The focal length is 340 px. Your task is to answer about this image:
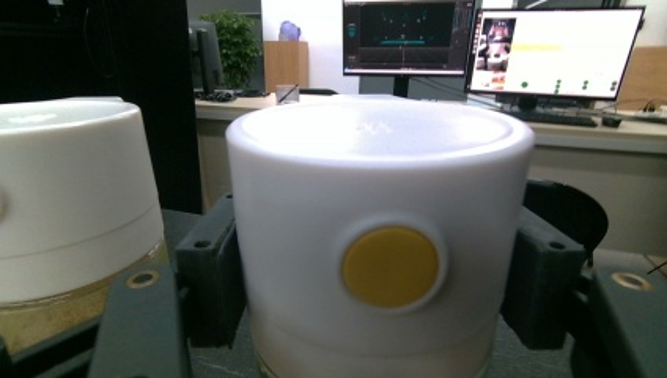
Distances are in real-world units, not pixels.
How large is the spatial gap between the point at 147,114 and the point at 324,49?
346.4cm

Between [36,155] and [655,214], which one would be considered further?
[655,214]

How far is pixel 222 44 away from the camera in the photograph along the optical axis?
4.223 meters

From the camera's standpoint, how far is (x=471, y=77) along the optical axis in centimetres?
153.9

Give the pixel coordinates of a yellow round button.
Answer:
(389, 265)

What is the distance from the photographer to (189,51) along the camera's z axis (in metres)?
1.244

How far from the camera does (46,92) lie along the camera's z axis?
118.4 cm

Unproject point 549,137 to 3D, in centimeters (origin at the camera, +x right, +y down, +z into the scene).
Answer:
(82.6, -18.8, 128.8)

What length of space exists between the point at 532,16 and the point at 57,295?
1737mm

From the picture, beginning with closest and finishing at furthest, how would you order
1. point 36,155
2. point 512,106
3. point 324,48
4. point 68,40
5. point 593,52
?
1. point 36,155
2. point 68,40
3. point 593,52
4. point 512,106
5. point 324,48

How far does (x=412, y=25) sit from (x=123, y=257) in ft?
5.640

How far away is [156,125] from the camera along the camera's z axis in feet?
4.467

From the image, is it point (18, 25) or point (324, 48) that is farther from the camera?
point (324, 48)

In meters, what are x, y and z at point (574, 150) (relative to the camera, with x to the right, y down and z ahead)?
(0.916, -0.139, 1.279)

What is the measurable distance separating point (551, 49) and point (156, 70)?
1.585 m

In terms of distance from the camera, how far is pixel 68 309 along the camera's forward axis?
0.102m

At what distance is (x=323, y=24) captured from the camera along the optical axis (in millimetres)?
4315

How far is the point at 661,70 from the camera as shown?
10.481 ft
